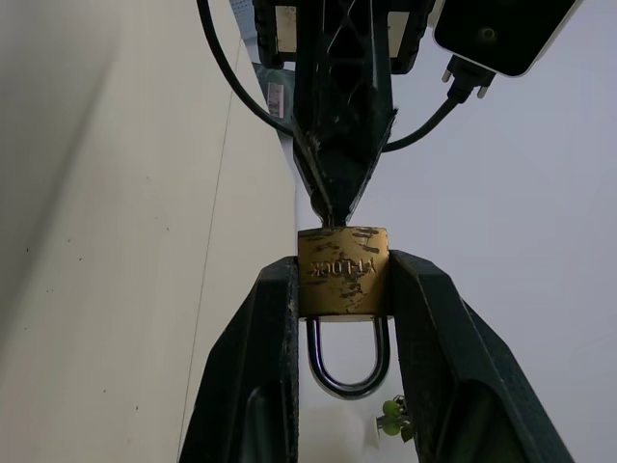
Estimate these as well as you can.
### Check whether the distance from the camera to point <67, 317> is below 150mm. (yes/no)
no

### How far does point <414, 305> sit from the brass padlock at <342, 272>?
21mm

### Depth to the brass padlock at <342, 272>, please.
93mm

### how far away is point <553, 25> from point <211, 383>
150mm

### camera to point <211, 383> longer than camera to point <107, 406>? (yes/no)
no

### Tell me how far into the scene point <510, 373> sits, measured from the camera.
61mm

